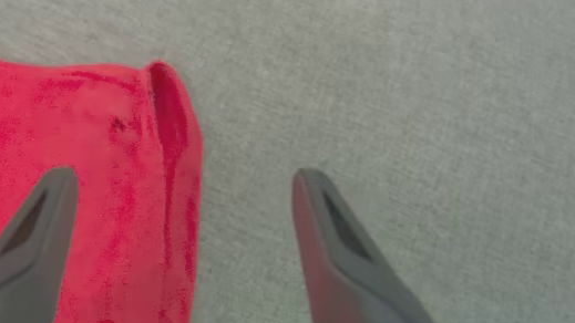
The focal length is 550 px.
Find which of pixel <11, 107> and pixel <309, 104> lies farther from the camera.
a: pixel <11, 107> b: pixel <309, 104>
Answer:
b
From where this photo was taken, how far away is pixel <244, 126>?
a: 11.9 cm b: 44.2 cm c: 22.9 cm d: 85.2 cm
Answer:
c
Along the viewing direction, how far away is pixel <121, 62>?
a: 96.7 cm b: 22.1 cm c: 46.2 cm d: 10.5 cm
Answer:
b
depth of pixel <452, 4>
a: 27.6 cm b: 9.5 cm c: 47.0 cm d: 16.2 cm
Answer:
a
Calculate the distance from pixel <309, 104> to pixel <452, 4>.
a: 9.4 cm b: 6.2 cm c: 4.1 cm
Answer:
a
